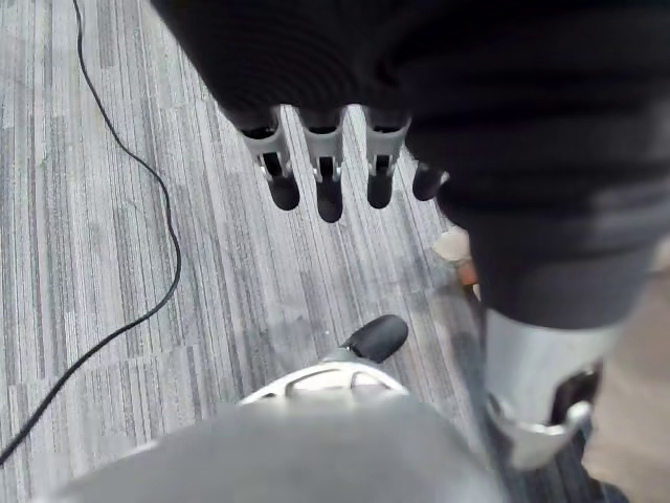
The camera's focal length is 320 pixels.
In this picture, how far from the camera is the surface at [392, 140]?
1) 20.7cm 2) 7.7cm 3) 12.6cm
3
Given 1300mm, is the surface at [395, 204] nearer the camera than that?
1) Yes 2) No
1
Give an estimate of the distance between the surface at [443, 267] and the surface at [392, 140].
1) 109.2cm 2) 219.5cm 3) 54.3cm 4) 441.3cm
3
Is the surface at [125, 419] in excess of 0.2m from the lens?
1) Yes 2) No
1
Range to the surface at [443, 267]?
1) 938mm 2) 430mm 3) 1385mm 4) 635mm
4
